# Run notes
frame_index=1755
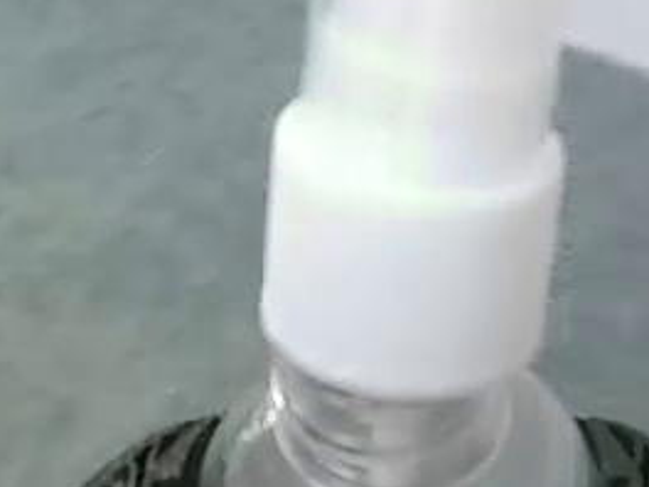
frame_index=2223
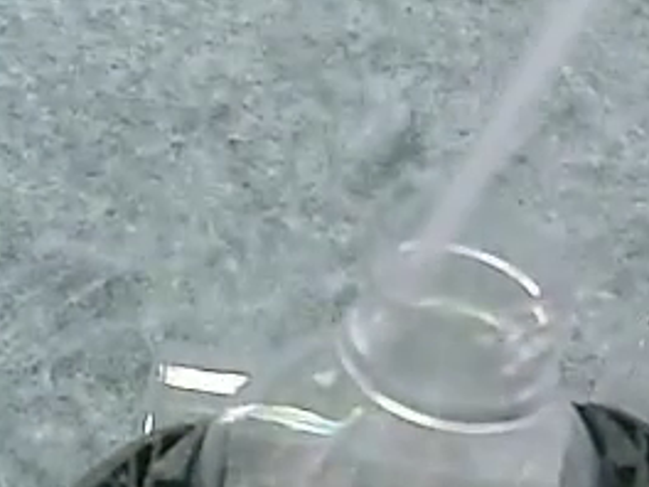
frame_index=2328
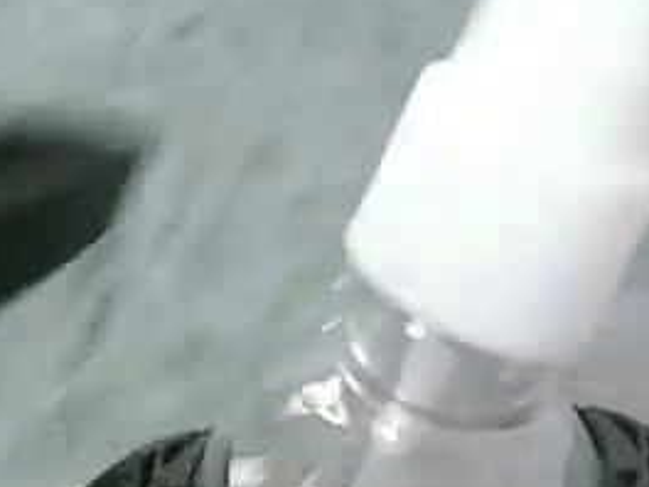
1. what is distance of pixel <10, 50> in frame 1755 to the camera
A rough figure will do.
499 millimetres
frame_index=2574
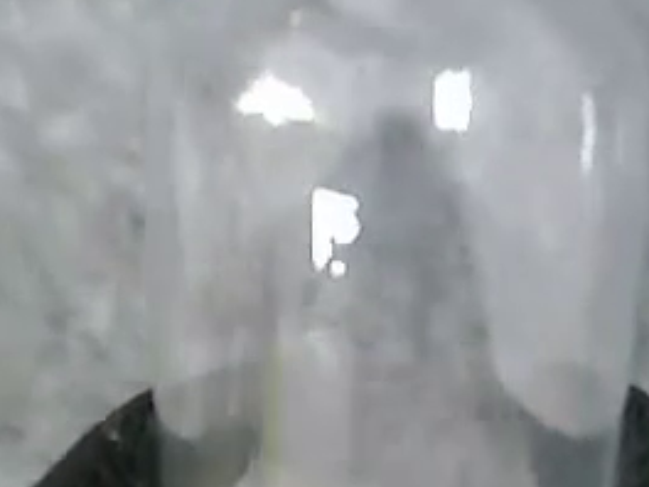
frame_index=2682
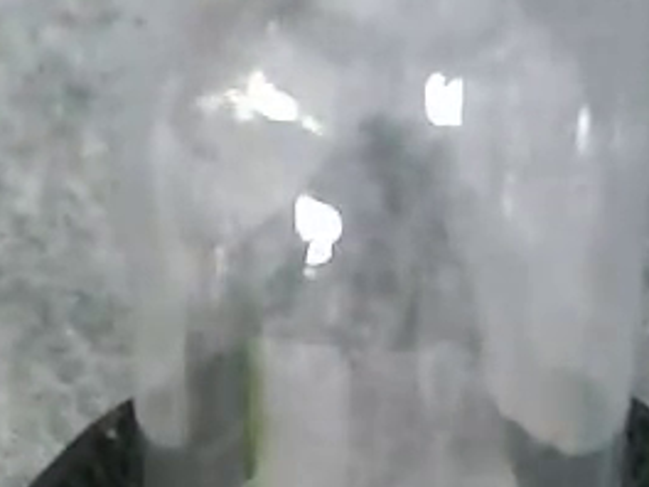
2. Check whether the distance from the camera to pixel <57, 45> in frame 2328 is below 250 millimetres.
No
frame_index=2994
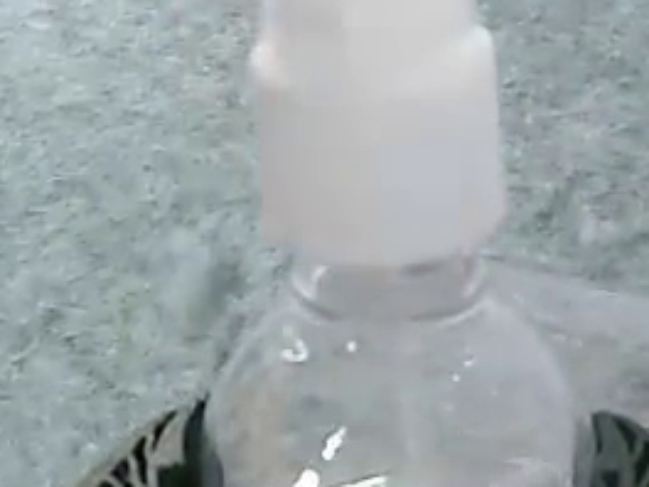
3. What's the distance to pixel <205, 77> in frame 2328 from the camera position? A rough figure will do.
313 millimetres
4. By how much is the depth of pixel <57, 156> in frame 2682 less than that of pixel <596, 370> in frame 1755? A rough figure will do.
298 millimetres
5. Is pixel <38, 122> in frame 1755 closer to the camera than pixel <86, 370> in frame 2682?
No
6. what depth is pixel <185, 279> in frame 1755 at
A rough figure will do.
410 millimetres
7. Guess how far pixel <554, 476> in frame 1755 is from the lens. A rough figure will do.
113 millimetres
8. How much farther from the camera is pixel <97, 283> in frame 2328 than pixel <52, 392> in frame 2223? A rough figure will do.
41 millimetres
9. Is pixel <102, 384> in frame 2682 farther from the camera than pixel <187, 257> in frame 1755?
No
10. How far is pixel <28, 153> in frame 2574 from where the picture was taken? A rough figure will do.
112 millimetres
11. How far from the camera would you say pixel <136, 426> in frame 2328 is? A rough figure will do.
252 millimetres
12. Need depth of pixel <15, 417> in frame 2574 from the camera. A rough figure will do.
122 millimetres
